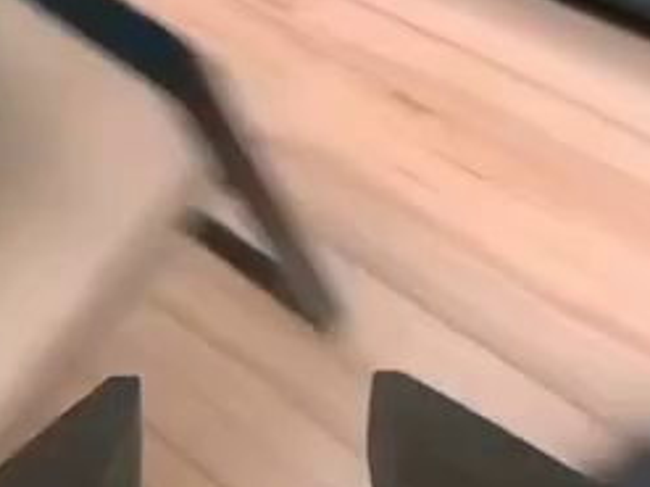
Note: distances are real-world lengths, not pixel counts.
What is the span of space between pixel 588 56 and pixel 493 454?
0.283 m

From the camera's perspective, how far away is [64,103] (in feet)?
0.621

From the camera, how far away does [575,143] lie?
1.084ft

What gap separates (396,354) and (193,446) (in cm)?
8.1

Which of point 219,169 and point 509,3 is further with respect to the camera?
point 509,3

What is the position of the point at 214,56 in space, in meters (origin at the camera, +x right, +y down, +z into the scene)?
(-0.048, -0.079, 0.362)

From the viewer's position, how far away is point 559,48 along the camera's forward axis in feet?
1.126

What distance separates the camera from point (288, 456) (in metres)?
0.304

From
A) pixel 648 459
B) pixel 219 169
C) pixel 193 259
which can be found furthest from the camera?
pixel 193 259

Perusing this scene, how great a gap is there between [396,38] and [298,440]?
0.540 ft

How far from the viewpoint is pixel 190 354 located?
318mm

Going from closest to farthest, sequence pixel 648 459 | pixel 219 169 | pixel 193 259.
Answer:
pixel 219 169 → pixel 648 459 → pixel 193 259

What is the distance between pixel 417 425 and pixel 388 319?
22.6 centimetres

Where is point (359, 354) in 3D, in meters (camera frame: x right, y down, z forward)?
(0.011, 0.040, 0.314)

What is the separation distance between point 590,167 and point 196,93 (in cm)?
20.6

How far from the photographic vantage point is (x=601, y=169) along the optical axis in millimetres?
326

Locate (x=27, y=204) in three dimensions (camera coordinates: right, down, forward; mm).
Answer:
(-66, -9, 182)

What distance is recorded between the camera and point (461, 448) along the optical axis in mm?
86

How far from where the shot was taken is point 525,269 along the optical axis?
1.040 feet

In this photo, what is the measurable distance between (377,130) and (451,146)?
0.029 metres

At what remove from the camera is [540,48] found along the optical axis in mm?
344
